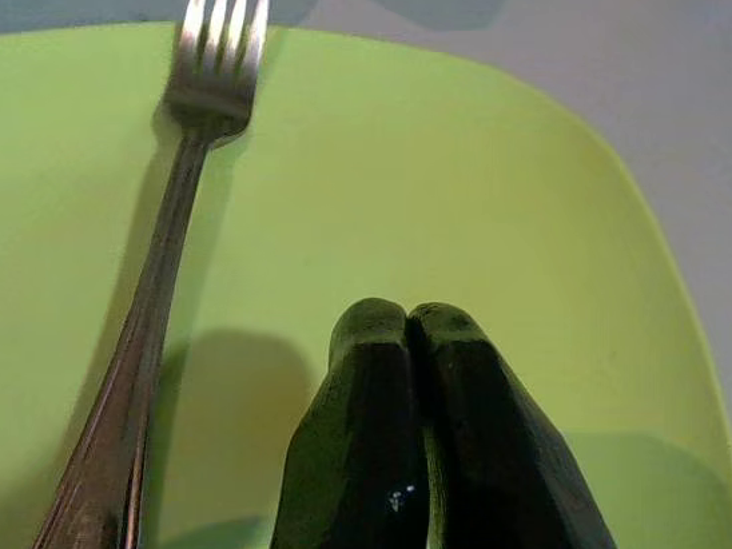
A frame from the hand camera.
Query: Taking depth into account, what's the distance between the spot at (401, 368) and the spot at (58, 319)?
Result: 7.9 centimeters
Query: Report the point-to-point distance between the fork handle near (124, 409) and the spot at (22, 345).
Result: 2.6 centimeters
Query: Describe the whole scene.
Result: A metal fork lies on the left side of a lime-green plate with rounded corners, its tines pointing toward the top of the photo. The dark gripper fingers reach in from the bottom, and a pale surface shows beyond the plate's edge. Soft shadows fall across the plate.
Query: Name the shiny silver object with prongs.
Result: It is a metal fork.
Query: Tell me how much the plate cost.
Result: The photo gives no indication of the plate's price, so I can't tell.
